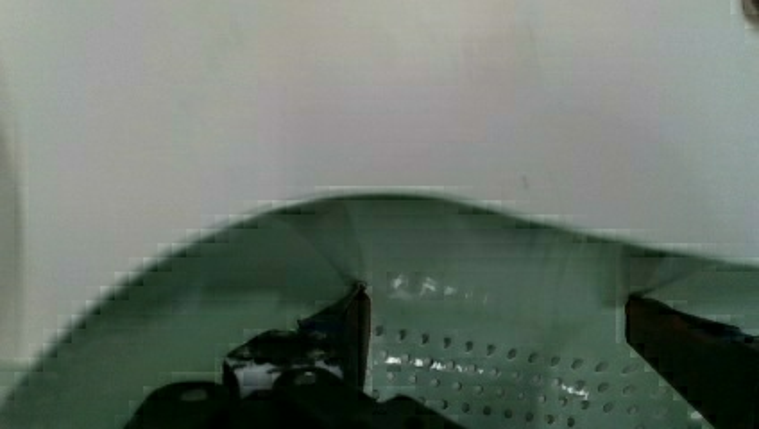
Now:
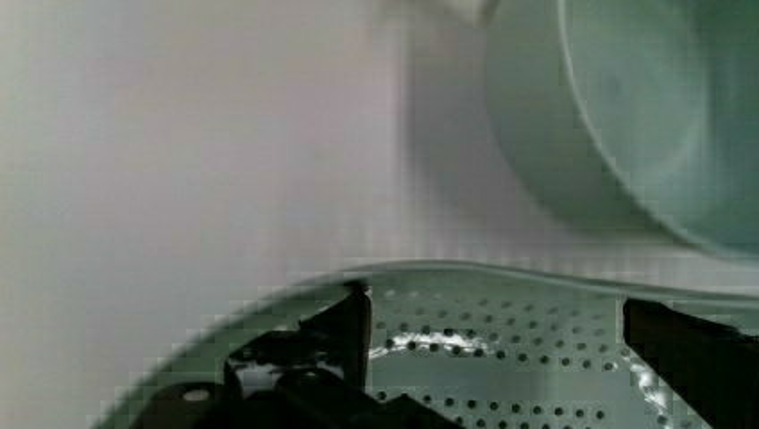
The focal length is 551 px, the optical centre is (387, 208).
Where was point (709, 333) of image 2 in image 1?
on the gripper
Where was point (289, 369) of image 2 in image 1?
on the gripper
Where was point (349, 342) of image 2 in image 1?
on the gripper
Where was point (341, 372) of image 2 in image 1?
on the gripper
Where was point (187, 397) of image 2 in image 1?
on the gripper
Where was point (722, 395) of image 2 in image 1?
on the gripper
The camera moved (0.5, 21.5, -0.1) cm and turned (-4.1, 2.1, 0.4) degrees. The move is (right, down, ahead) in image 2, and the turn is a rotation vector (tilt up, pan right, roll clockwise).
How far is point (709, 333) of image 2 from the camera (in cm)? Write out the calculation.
Same point in image 1: it moves with the camera, so can't triangulate
Depth by eye ~ 13.0 cm
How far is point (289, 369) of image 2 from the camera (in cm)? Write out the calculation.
Same point in image 1: it moves with the camera, so can't triangulate
Depth by eye ~ 11.1 cm
